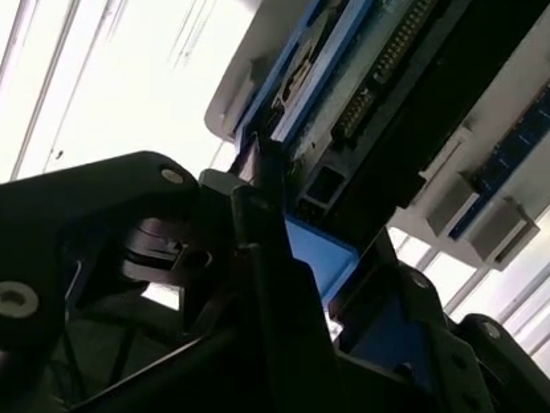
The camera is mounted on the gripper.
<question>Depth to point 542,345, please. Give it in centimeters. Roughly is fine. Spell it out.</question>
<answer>Thirty-nine centimetres.</answer>
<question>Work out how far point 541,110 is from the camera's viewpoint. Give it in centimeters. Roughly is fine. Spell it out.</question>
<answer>Twenty-nine centimetres.</answer>
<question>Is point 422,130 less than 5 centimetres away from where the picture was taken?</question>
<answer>No.</answer>
